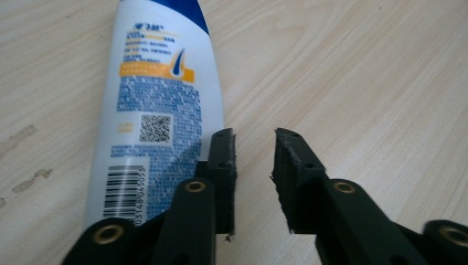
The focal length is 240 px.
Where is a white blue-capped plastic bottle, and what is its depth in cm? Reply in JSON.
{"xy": [161, 114], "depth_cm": 10.8}
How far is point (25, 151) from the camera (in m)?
0.128
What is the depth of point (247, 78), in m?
0.163
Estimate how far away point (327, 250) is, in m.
0.070
